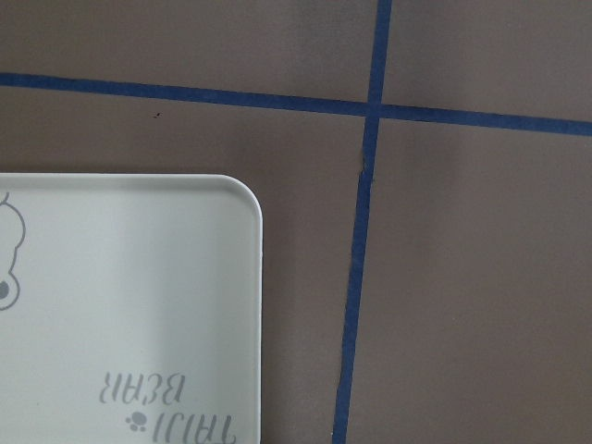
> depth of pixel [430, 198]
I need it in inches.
12.4 in
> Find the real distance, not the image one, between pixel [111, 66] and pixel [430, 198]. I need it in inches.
10.1 in
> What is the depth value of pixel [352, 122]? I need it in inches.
12.4 in
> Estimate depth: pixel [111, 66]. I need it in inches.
12.6 in
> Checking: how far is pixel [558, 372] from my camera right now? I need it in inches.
12.4 in
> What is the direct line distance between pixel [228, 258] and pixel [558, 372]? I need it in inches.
10.2 in
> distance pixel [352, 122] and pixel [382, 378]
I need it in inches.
7.5 in
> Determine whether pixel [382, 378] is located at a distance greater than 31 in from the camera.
no
